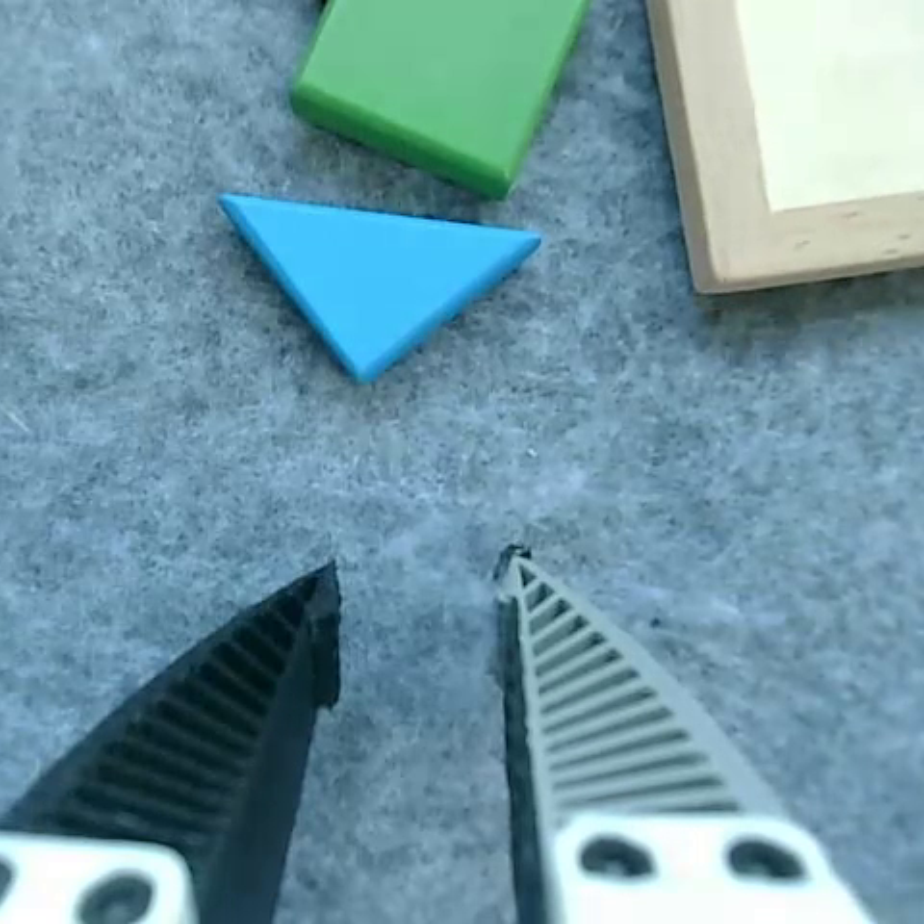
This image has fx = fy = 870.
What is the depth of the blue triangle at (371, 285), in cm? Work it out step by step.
True span ≈ 2.4 cm
Opposite edges: (360, 379), (381, 211)
Span in pixels = sqrt((381 - 360)^2 + (379 - 211)^2) = 169 px
Distance = focal length * true span / span in pixels = 870 * 2.4 / 169 = 12.4 cm
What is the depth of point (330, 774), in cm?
12.4
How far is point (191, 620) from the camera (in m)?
0.13
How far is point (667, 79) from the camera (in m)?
0.13
